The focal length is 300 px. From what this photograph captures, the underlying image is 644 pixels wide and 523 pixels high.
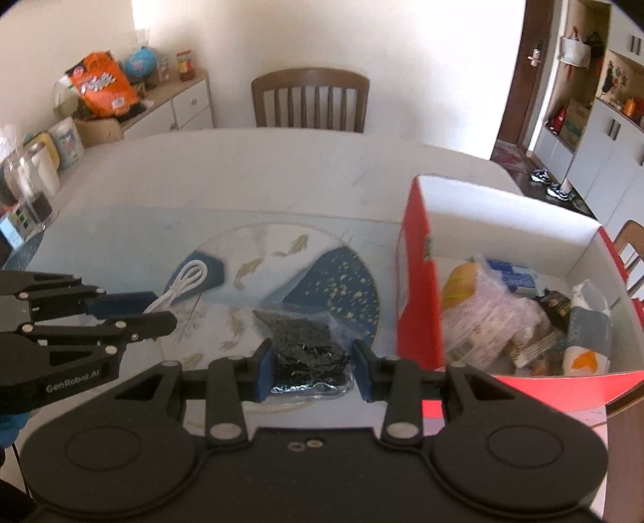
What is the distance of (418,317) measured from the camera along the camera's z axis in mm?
216

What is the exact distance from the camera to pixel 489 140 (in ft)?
3.563

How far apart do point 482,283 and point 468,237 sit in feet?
0.397

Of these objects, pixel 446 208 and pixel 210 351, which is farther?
pixel 446 208

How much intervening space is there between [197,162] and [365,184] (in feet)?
1.054

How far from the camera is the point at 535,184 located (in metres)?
1.966

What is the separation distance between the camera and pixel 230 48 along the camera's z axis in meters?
0.941

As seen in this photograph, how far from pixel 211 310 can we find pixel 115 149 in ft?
2.096

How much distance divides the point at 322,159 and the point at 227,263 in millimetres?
279

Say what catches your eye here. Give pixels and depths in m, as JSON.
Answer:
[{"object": "red box", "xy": [418, 289], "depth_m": 0.231}, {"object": "wooden chair", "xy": [310, 98], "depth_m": 1.065}, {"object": "low cabinet", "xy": [177, 104], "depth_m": 0.892}]

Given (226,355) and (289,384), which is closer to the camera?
(289,384)

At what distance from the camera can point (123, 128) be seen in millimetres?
657

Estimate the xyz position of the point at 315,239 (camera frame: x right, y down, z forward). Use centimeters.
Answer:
(0.0, -4.5, 37.7)

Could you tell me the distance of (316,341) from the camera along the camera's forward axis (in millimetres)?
133

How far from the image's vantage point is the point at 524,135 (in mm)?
2286

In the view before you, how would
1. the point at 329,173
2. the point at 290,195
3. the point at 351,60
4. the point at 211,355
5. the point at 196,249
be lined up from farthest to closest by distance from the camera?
the point at 351,60
the point at 329,173
the point at 290,195
the point at 196,249
the point at 211,355

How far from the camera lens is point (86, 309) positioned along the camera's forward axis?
0.161 meters

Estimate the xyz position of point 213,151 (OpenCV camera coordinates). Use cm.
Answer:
(-20.6, -25.0, 54.6)
